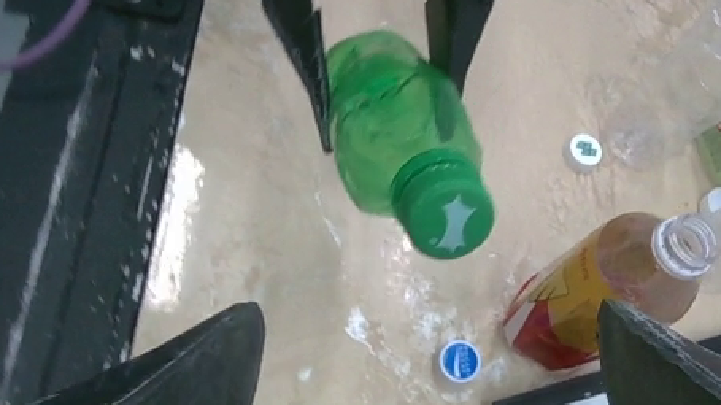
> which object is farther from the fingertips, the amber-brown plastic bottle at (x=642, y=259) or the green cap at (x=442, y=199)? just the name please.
amber-brown plastic bottle
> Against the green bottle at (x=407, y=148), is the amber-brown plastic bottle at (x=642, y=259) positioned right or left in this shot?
right
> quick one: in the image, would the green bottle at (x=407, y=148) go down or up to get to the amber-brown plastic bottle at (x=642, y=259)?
down
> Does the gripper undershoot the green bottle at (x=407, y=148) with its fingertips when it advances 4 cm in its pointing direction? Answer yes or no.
yes
